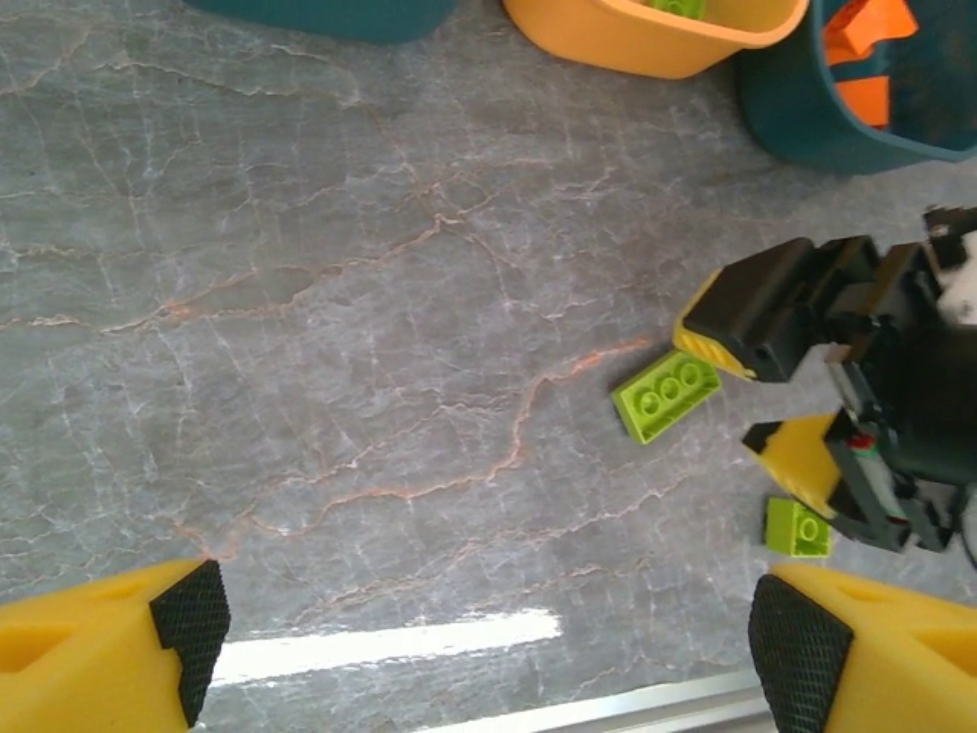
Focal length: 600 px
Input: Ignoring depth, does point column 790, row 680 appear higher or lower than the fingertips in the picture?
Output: Lower.
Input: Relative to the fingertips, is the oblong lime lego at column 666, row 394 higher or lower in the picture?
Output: Higher.
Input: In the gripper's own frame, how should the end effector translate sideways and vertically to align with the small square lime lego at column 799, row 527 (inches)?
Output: 7.2 inches right; 6.5 inches down.
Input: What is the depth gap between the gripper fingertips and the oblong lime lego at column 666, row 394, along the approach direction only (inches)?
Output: 8.8 inches.
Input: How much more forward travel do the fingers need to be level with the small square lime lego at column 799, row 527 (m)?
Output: 0.209 metres.
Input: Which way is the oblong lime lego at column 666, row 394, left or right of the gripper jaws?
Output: Right.
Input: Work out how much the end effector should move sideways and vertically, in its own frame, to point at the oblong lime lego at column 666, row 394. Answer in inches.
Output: 3.8 inches right; 3.4 inches down.
